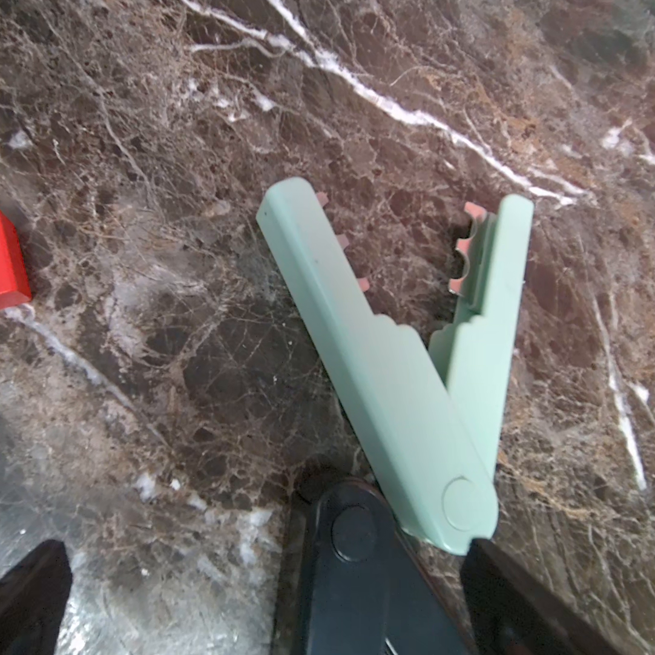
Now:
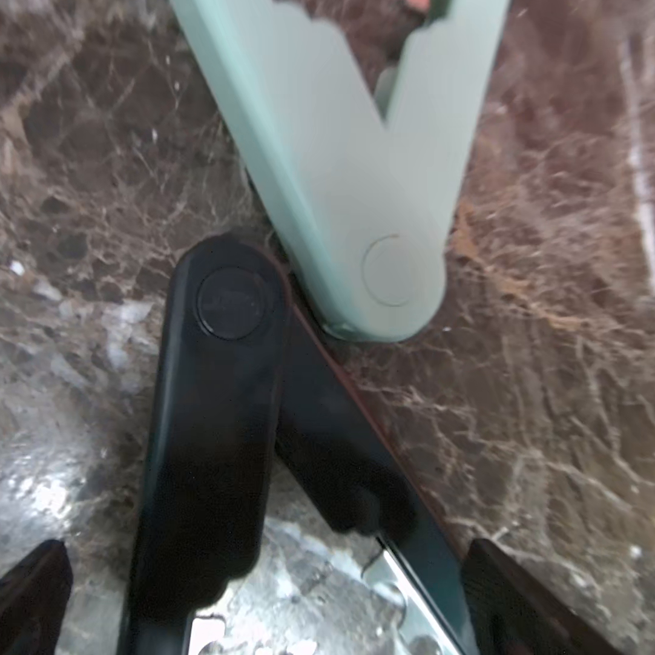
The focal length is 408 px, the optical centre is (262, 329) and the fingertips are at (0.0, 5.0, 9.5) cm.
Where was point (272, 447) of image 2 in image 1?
[385, 645]
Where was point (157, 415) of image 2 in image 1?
[305, 624]
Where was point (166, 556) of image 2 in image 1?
out of view
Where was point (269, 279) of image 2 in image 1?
[379, 513]
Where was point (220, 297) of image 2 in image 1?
[348, 530]
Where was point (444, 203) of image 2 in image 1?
[489, 446]
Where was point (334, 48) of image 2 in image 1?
[414, 343]
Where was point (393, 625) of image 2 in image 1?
out of view
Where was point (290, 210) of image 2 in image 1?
[389, 458]
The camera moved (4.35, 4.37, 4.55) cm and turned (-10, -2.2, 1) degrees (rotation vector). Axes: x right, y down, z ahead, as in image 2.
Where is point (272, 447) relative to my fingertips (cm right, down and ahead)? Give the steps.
Same point in image 1: (385, 645)
Lens distortion: small
Corrected for the turn = (385, 645) rotated by (10, 2.2, -1) degrees = (393, 545)
Shift in x = 393 - 272 = 121 px
Pixels from centre = 393 - 262 = 131 px
Depth = (focal length · move right - pixels from centre · move ahead) / shift = (408 · 4.35 - 131 · 4.55) / 121 = (1774.8 - 596.05) / 121 = 1178.75 / 121 = 9.7 cm
Right of the camera ≈ 0.2 cm
Down from the camera ≈ 2.6 cm
Offset = (right, down, depth) - fingertips = (0.2, 2.6, 9.7) - (0.0, 5.0, 9.5) = (0.2, -2.4, 0.2) cm
Would closing now pinch that exact spot? no
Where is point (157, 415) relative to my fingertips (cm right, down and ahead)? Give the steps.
Same point in image 1: (305, 624)
Lens distortion: small
Corrected for the turn = (305, 624) rotated by (10, 2.2, -1) degrees = (320, 527)
Shift in x = 320 - 157 = 163 px
Pixels from centre = 320 - 262 = 58 px
Depth = (focal length · move right - pixels from centre · move ahead) / shift = (408 · 4.35 - 58 · 4.55) / 163 = (1774.8 - 263.9) / 163 = 1510.9 / 163 = 9.3 cm
Right of the camera ≈ -2.4 cm
Down from the camera ≈ 1.8 cm
Offset = (right, down, depth) - fingertips = (-2.4, 1.8, 9.3) - (0.0, 5.0, 9.5) = (-2.4, -3.2, -0.2) cm
Would closing now pinch that exact spot? no
